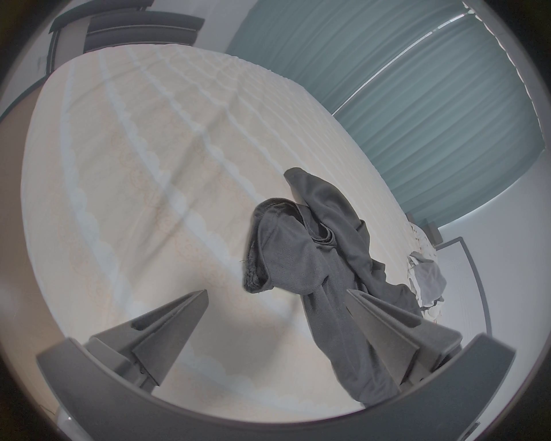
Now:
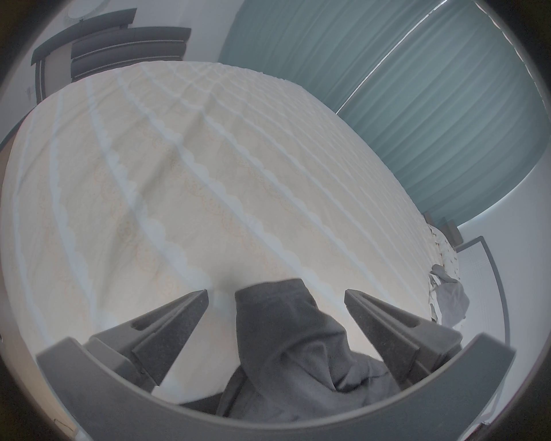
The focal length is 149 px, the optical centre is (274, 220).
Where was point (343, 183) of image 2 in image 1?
[335, 163]
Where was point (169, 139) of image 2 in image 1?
[218, 105]
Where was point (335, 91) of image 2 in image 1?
[333, 94]
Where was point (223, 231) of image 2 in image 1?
[262, 164]
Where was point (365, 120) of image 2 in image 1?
[358, 123]
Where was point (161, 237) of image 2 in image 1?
[223, 156]
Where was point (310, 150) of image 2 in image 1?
[311, 136]
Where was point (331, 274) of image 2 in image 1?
hidden
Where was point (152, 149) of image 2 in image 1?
[208, 108]
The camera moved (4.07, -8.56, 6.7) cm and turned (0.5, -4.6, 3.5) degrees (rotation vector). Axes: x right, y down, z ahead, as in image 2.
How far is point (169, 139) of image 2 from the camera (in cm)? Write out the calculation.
Match in image 1: (218, 105)
Lens distortion: too large to triangulate
Depth ≈ 14.7 cm
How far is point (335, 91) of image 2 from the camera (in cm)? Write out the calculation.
Match in image 1: (333, 94)
Lens distortion: too large to triangulate
Depth ≈ 98.9 cm
